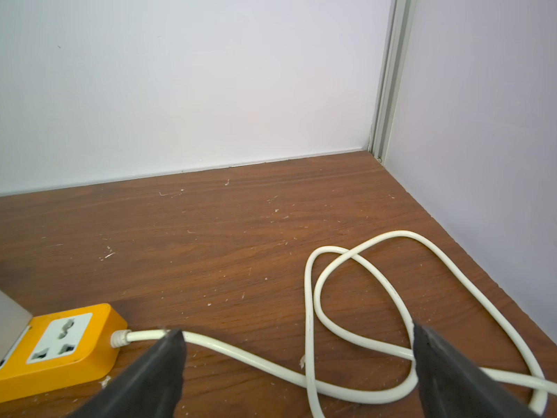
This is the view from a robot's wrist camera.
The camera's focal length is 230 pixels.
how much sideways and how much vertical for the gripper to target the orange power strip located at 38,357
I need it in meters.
0.215 metres left; 0.098 metres down

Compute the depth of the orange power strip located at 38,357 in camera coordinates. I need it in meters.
Approx. 0.192 metres

